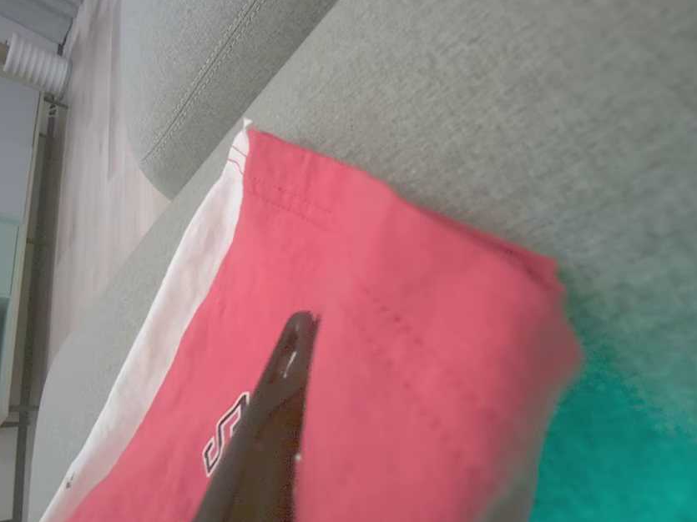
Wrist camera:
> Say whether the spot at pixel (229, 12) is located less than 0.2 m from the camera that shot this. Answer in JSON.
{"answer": false}
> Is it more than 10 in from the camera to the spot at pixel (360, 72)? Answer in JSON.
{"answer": false}
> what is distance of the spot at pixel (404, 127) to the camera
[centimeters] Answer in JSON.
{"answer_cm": 12}
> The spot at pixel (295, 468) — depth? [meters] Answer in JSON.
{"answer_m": 0.07}
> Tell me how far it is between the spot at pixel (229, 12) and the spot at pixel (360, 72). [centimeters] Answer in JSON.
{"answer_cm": 23}
